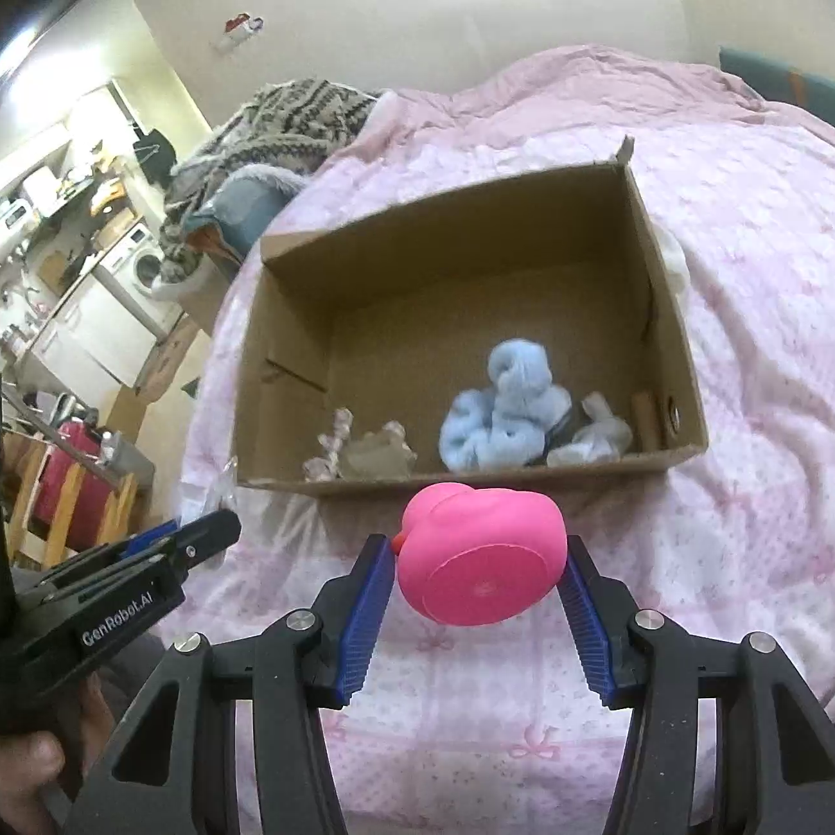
pixel of the fluffy light-blue toy ... (x=506, y=415)
pink bow-print cover pixel ... (x=801, y=386)
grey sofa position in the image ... not in frame
box position in the image ... (x=667, y=360)
width of the pink rubber duck at pixel (x=483, y=556) (millimeters) ... 43
